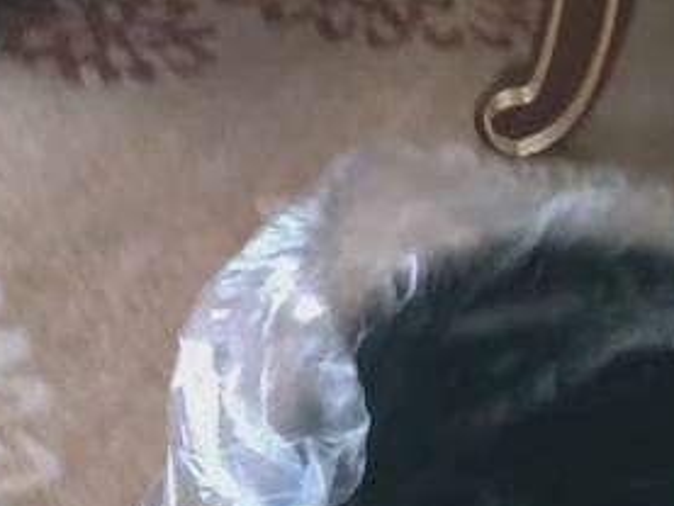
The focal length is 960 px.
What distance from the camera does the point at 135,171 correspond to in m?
0.754

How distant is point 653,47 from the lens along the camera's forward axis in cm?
108.5

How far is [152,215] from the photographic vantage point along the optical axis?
0.716 meters

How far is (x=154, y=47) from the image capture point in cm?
91.6

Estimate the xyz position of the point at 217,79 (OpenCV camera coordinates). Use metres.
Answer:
(-0.111, -0.159, 0.886)

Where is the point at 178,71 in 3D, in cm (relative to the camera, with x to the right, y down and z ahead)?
(-14.7, -16.6, 88.7)

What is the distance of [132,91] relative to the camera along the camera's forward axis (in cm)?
84.7

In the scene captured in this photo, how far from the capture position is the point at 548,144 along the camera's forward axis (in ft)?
2.794

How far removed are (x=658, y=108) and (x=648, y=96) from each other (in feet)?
0.081

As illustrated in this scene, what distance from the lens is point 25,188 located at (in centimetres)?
71.3

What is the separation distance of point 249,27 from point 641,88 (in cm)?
39.7

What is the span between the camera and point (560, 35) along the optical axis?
797 millimetres

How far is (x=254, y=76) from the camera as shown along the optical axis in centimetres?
90.0

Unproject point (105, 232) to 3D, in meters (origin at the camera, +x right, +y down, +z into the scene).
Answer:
(-0.170, -0.015, 0.691)
